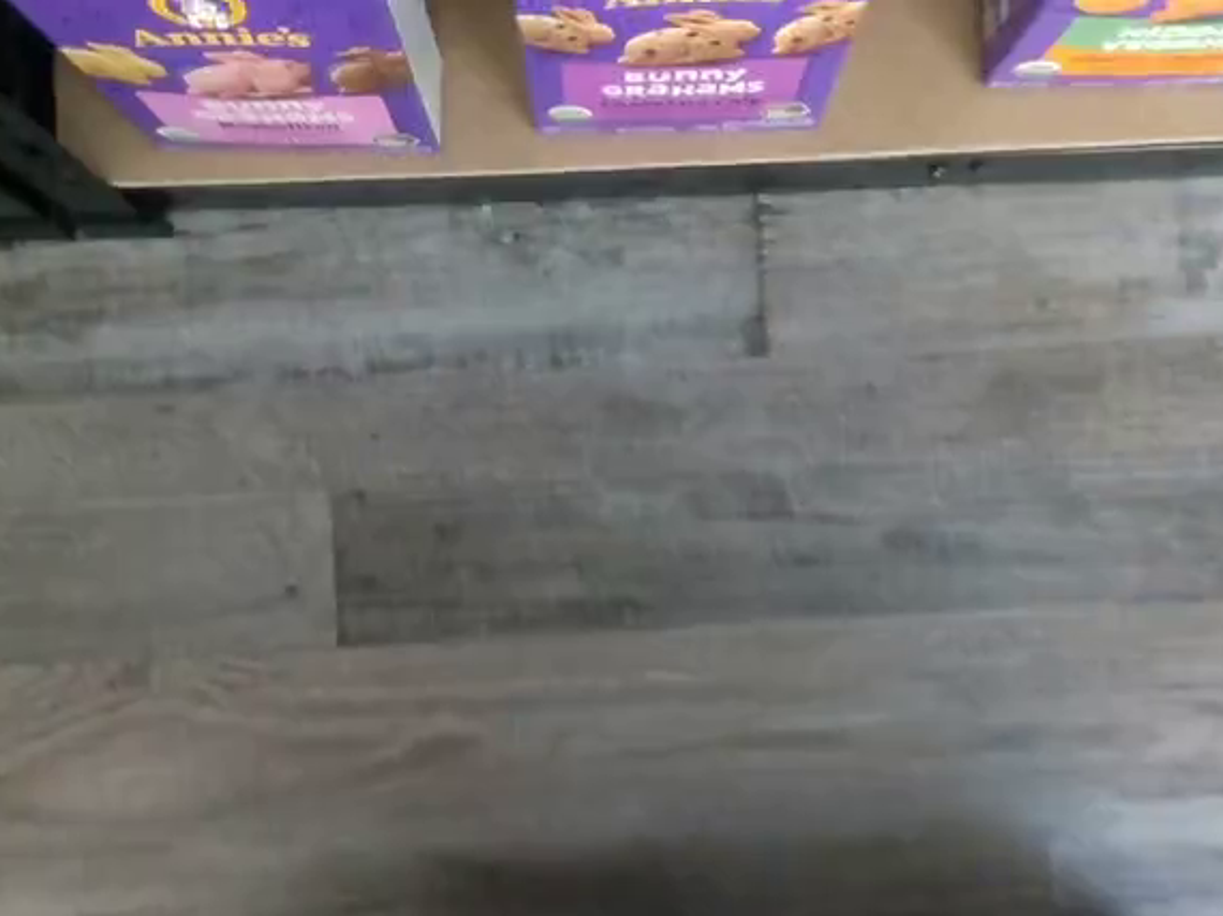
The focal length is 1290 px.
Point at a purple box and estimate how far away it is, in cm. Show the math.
Location: (619, 63)
Endpoints: (526, 63), (844, 63)
Size in the image = 844 - 526 = 318 px
Actual size ≈ 13.6 cm
Depth = focal length × actual size / size in the image = 1290 × 13.6 / 318 = 55.2 cm
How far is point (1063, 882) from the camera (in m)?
0.67
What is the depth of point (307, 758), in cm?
68.6
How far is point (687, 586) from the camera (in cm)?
68.6
